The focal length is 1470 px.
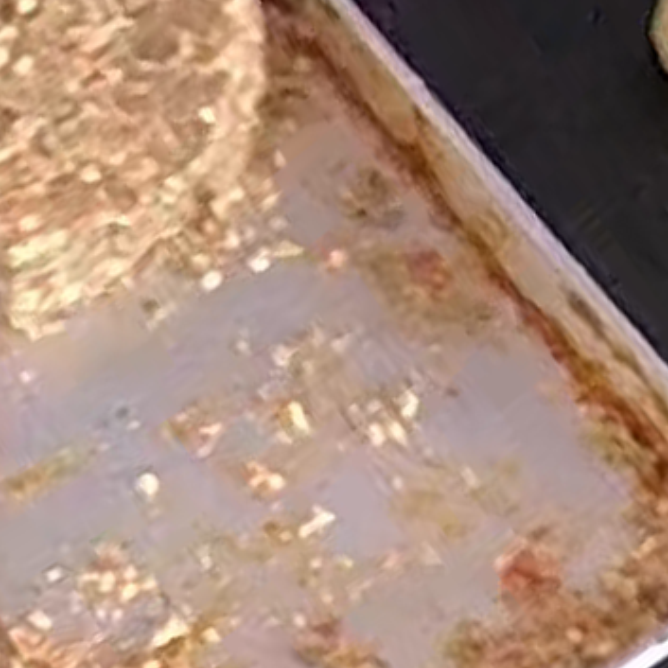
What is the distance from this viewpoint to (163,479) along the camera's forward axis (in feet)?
2.104

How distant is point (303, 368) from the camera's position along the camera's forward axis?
671 millimetres

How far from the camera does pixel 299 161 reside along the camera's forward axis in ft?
2.379

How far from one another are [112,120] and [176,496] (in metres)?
0.172

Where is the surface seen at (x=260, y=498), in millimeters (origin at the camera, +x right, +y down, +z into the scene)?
(-32, 72, 637)

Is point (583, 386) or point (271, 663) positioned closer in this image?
point (271, 663)

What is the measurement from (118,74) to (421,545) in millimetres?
257

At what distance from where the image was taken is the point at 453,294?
0.689 m

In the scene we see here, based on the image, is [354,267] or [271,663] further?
[354,267]

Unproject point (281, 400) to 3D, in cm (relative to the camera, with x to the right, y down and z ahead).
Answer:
(-2.4, 3.0, 66.2)

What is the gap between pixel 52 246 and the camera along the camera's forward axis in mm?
643

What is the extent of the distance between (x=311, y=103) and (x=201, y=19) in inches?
2.92

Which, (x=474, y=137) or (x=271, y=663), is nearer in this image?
(x=271, y=663)

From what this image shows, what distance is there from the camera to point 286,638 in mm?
601

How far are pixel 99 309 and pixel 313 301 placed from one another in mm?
100

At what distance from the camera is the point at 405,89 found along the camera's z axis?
2.284 feet

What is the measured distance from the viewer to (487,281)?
0.690 metres

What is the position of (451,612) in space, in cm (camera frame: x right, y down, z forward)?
(4.9, 11.6, 60.8)

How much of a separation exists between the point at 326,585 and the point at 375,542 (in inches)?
1.15

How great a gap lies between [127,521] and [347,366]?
0.123 metres

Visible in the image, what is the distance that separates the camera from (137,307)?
0.688 m
